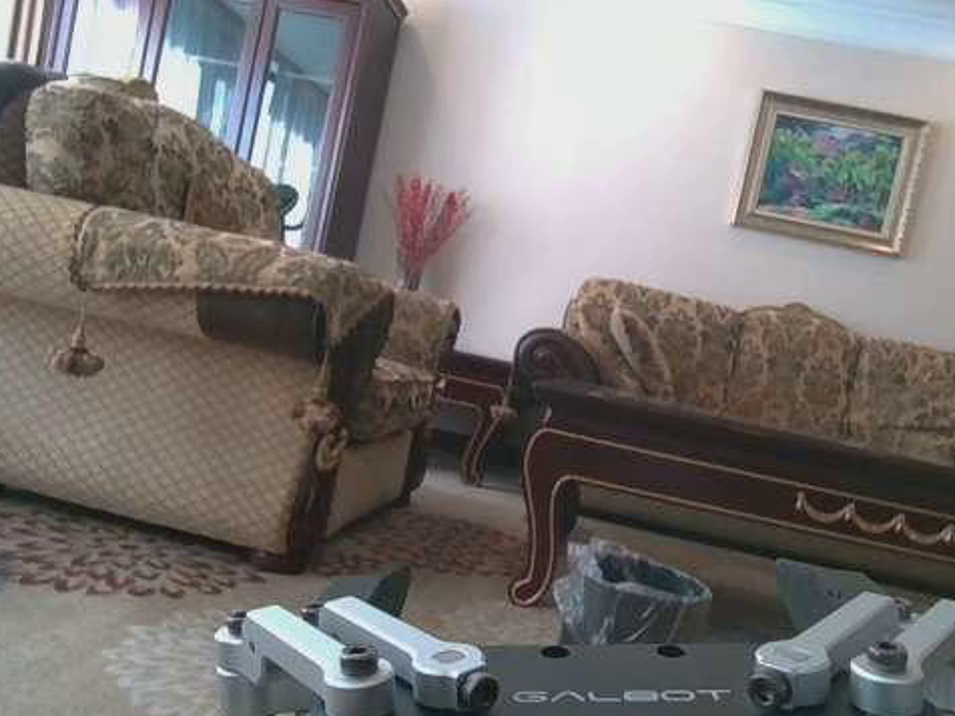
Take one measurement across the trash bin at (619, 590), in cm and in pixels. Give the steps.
Real span ≈ 24.5 cm
Edge pixels: (554, 590), (709, 590)
Span in pixels = 709 − 554 = 155 px
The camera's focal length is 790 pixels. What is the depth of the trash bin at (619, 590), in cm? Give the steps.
Distance = focal length × real span / span in pixels = 790 × 24.5 / 155 = 124.9 cm
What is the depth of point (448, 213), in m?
3.818
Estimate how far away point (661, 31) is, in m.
3.788
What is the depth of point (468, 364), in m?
3.060
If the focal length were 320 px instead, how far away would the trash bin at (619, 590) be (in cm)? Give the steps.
Distance = focal length × real span / span in pixels = 320 × 24.5 / 155 = 50.6 cm
